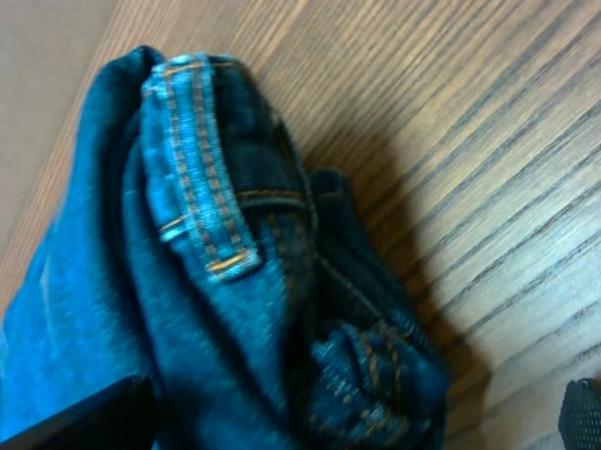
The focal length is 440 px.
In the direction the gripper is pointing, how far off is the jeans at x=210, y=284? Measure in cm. About 1.2 cm
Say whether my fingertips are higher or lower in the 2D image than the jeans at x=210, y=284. Lower
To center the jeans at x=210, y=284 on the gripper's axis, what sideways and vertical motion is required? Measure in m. Left 0.033 m / up 0.022 m
